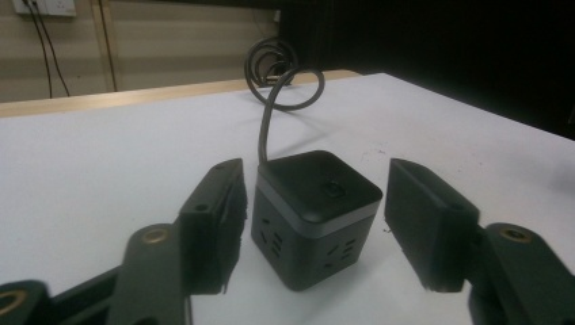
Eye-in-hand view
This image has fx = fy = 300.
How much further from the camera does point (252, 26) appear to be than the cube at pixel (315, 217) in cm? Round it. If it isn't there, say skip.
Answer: 150
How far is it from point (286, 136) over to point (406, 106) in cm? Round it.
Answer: 26
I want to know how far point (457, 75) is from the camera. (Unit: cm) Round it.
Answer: 71
